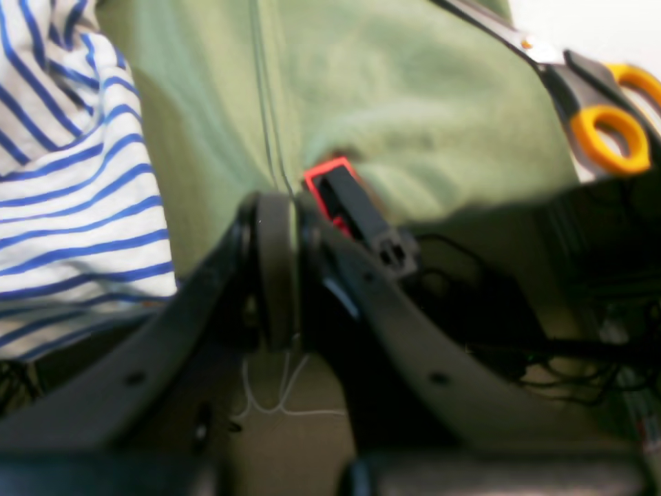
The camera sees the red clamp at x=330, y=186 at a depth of 21 cm.
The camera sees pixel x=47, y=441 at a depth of 4 cm.
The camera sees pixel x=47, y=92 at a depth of 22 cm.
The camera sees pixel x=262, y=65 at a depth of 25 cm.
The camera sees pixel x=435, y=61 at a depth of 26 cm.
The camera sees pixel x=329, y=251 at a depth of 9 cm.
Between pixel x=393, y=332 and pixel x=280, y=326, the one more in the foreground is pixel x=393, y=332.
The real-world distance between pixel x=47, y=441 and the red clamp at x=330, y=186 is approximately 18 cm.
